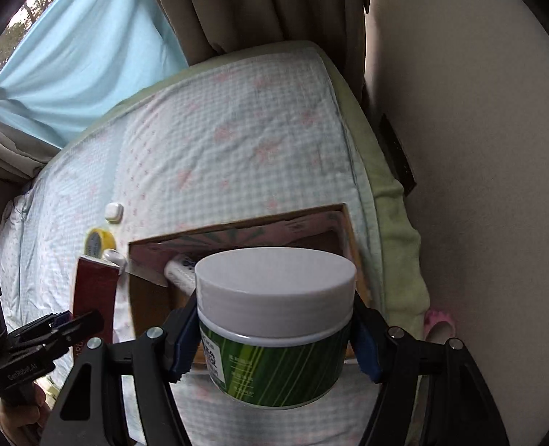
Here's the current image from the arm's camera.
Question: The spot at pixel (223, 143) is how far from the spot at pixel (208, 166) (cm)? Roughly is fine. Tell me briefly.
Answer: They're about 5 cm apart.

Question: camera to the spot at pixel (156, 215) distance pls
In cm, please. Roughly is fine. Tell me briefly.
Answer: Around 40 cm.

Question: How much extra depth does the spot at pixel (87, 166) have over the spot at pixel (321, 199) (cm)? Roughly is fine. Tell me briefly.
Answer: My estimate is 16 cm.

Question: Estimate the distance from the camera to the spot at pixel (208, 166). In cm, please. Roughly is fine. Tell me briefly.
Answer: Close to 40 cm.

Question: Depth estimate for the spot at pixel (223, 143), please. In cm, please. Roughly is fine. Tell me briefly.
Answer: That's 40 cm.

